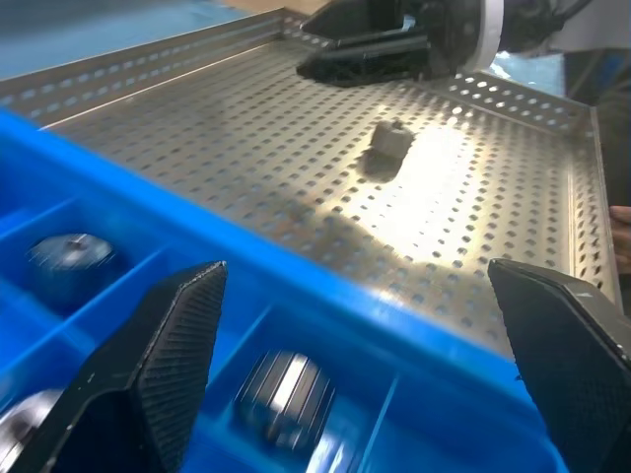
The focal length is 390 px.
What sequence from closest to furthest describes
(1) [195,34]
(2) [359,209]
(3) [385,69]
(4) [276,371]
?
1. (4) [276,371]
2. (3) [385,69]
3. (2) [359,209]
4. (1) [195,34]

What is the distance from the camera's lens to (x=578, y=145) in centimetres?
41.5

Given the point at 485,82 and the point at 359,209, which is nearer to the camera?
the point at 359,209

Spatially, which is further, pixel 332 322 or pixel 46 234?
pixel 46 234

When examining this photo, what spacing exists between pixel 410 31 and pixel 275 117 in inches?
7.28

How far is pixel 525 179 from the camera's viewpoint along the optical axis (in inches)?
14.26

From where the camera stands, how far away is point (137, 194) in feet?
0.561

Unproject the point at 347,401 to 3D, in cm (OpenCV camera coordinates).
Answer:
(1.4, 7.0, 16.5)

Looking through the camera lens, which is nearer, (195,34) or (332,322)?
(332,322)

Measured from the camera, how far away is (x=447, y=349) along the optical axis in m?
0.141

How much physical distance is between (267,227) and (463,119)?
0.987 ft

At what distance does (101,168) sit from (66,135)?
161 mm

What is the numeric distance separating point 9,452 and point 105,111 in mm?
293

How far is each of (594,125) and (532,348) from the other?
0.457 m

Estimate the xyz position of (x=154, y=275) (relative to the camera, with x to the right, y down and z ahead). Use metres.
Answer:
(-0.072, 0.016, 0.173)

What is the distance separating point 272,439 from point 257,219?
5.92 inches

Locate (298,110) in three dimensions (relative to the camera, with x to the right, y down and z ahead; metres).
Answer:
(-0.018, -0.132, 0.395)

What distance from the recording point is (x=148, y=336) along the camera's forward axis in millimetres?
66

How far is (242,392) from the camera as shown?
0.488 ft

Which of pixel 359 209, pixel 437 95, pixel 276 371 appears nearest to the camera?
pixel 276 371

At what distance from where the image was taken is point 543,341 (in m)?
0.079

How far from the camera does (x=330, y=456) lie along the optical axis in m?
0.154

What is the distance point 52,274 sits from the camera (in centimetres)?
16.9
